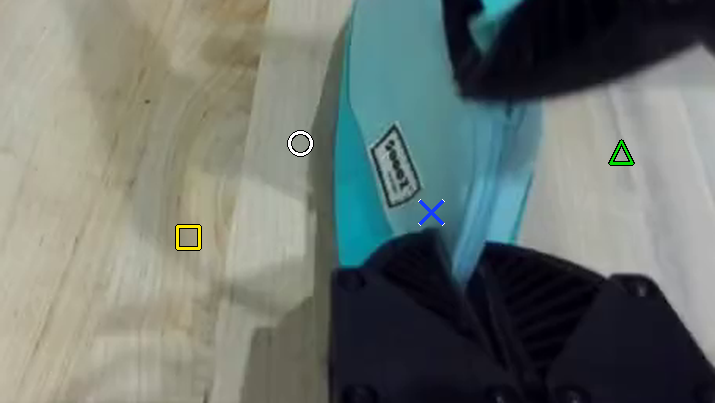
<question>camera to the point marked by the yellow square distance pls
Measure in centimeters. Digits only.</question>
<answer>24.9</answer>
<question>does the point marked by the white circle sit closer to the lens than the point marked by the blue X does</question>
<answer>No.</answer>
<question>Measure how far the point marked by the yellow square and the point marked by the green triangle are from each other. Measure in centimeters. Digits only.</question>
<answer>26.3</answer>
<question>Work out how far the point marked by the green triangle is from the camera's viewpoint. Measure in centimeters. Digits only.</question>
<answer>35.9</answer>
